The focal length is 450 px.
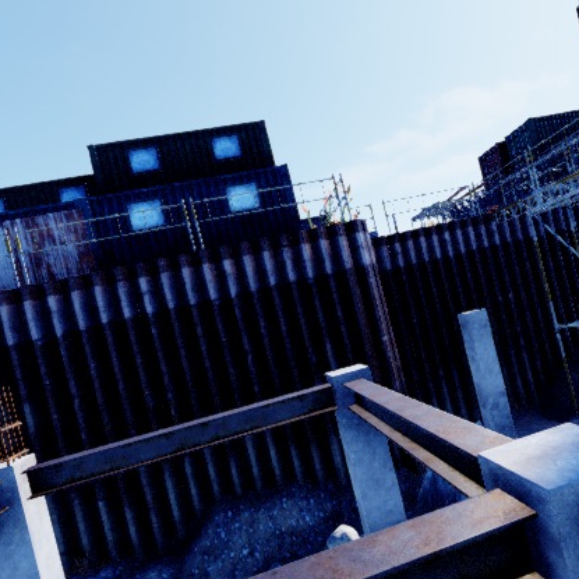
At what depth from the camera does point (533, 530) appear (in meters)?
1.92

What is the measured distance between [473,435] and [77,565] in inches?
421

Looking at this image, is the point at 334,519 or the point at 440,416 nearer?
the point at 440,416

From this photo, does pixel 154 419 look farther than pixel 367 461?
Yes

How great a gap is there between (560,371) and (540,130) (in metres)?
13.7

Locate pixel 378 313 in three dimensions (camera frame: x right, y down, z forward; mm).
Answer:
(2410, 645, 11620)

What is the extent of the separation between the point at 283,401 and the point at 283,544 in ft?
16.5

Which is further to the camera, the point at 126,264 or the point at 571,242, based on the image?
the point at 571,242

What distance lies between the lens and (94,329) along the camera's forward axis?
438 inches

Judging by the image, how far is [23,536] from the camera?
616cm

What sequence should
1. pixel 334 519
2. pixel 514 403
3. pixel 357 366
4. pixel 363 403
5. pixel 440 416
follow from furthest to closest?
pixel 514 403, pixel 334 519, pixel 357 366, pixel 363 403, pixel 440 416

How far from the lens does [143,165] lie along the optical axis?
16481 mm

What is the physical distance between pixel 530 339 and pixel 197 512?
43.1ft

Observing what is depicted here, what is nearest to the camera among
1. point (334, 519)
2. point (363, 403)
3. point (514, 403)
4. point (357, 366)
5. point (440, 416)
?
point (440, 416)

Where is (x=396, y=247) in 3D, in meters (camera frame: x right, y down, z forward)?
(3.97, -1.50, 16.00)

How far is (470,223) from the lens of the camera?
53.9 feet

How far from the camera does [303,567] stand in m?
2.00

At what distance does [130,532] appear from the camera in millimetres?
10608

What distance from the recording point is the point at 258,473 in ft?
36.0

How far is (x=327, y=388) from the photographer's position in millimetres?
6957

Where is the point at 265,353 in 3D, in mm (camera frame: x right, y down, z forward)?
(-539, 1634, 11292)

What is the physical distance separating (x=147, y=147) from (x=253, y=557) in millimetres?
13426

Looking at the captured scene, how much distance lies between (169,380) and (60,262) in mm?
5180
